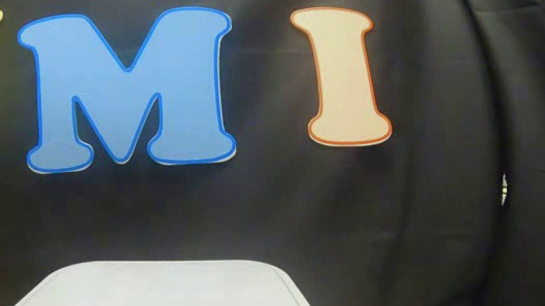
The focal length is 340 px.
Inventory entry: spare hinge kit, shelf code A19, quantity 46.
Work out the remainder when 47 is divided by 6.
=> The remainder is 5
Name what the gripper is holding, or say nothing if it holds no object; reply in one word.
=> Nothing
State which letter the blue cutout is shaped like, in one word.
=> M
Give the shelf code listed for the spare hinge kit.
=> A19
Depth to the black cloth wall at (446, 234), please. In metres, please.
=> 0.616 m.
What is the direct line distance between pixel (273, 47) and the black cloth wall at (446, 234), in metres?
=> 0.532 m.
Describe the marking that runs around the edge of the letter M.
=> a darker blue outline
